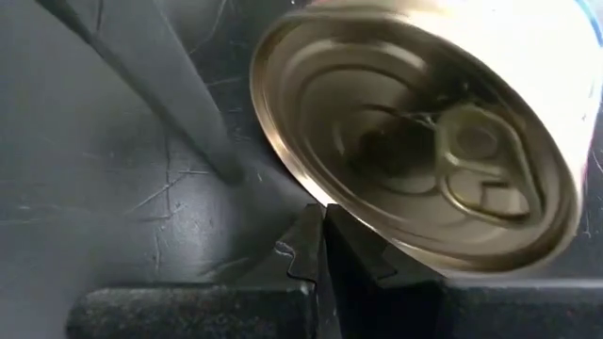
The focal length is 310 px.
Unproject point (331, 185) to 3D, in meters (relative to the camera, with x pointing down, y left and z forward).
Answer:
(0.007, -0.012, 0.120)

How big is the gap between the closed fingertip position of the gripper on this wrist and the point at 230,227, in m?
0.038

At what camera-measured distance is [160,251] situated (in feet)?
0.359

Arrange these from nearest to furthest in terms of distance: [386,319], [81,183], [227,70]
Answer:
[386,319]
[81,183]
[227,70]

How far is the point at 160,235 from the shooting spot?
4.36 inches

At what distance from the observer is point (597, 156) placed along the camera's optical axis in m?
0.155

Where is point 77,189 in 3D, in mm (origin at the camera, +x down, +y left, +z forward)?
(8, 81, 110)

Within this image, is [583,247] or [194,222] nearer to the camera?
[194,222]

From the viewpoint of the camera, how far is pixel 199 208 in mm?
116

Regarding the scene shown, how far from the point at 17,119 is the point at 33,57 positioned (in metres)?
0.027

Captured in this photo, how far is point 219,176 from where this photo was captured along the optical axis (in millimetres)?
120

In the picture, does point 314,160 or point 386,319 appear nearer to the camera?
point 386,319

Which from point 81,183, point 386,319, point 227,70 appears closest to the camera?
point 386,319

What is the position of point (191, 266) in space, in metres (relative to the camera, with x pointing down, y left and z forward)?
(0.036, 0.039, 0.110)

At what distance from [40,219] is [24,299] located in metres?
0.026

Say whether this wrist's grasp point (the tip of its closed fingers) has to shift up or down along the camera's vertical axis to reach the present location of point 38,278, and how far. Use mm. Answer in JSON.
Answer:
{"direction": "down", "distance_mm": 18}

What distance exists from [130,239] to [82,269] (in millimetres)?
17

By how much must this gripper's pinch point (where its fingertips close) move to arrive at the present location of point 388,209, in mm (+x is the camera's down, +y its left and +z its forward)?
(-3, -22, 6)

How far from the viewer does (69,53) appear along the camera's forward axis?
0.124 meters

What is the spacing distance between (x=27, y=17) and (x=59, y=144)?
0.059 metres

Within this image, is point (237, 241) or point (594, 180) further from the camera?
point (594, 180)

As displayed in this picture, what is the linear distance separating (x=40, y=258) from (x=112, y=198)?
0.029 m

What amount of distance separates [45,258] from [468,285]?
0.414 feet

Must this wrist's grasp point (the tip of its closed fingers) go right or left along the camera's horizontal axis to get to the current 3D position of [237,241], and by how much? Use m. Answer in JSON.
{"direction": "left", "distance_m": 0.034}

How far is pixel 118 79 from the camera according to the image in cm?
12.4

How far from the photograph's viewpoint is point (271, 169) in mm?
124

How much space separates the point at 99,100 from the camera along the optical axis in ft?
0.395
